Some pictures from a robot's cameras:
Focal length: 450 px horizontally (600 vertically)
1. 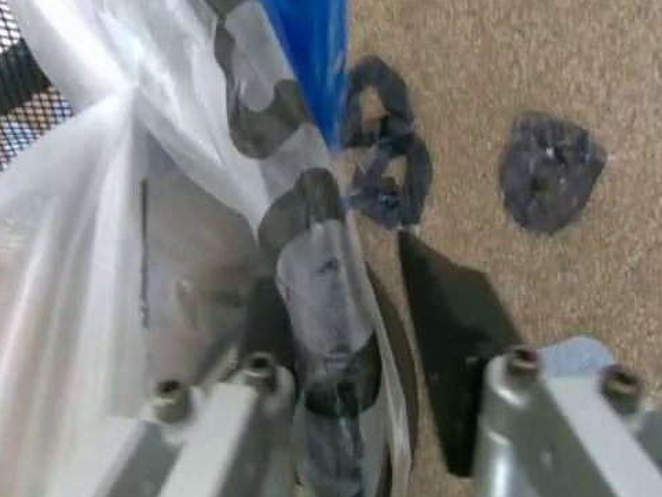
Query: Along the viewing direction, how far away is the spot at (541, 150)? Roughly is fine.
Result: Roughly 313mm from the viewpoint.
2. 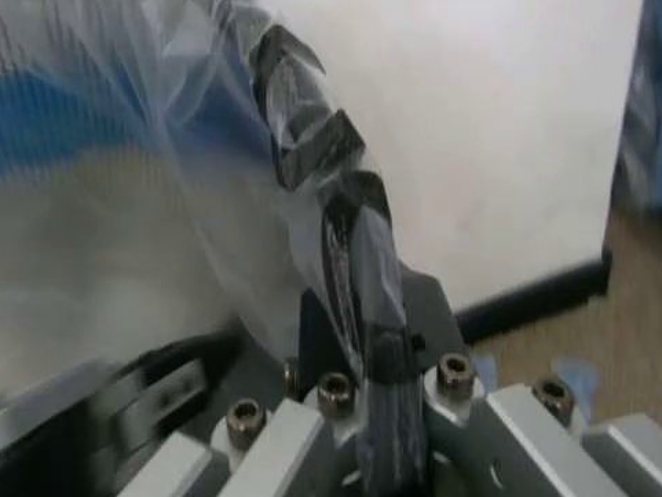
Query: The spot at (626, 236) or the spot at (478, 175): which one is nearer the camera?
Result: The spot at (478, 175) is closer to the camera.
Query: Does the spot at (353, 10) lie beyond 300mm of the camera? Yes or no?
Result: Yes
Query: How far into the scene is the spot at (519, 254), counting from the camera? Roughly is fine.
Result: 553mm from the camera.
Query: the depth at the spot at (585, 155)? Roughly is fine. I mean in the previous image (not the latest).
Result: It's about 305mm away.
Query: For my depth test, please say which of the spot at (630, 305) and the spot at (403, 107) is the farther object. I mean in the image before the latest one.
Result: The spot at (403, 107), it's more distant.
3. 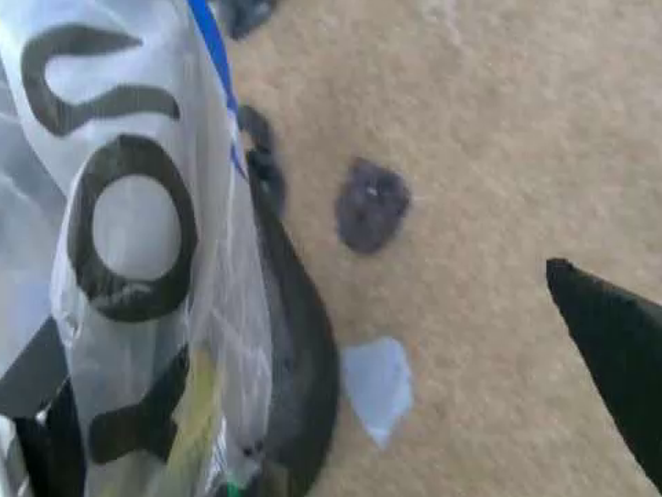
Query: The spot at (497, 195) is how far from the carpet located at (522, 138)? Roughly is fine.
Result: It comes to 42mm.
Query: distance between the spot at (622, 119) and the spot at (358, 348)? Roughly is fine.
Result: Estimated: 244mm.
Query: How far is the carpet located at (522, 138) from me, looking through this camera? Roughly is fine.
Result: Maybe 367mm.
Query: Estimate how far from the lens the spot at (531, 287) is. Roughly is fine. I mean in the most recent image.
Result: About 342mm from the camera.
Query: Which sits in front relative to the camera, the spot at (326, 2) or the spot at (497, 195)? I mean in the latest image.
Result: The spot at (497, 195) sits closer.
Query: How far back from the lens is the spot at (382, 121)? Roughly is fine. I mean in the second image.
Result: Somewhere near 442mm.
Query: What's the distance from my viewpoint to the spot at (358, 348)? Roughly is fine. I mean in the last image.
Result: Around 361mm.
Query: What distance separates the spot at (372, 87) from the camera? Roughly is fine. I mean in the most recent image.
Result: 399mm, roughly.
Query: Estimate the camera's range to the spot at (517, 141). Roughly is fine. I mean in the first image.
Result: I'd say 317mm.
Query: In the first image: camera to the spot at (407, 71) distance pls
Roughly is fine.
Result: Around 344mm.
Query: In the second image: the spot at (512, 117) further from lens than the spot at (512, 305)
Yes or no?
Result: No
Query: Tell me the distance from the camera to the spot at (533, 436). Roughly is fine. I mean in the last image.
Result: I'd estimate 320mm.
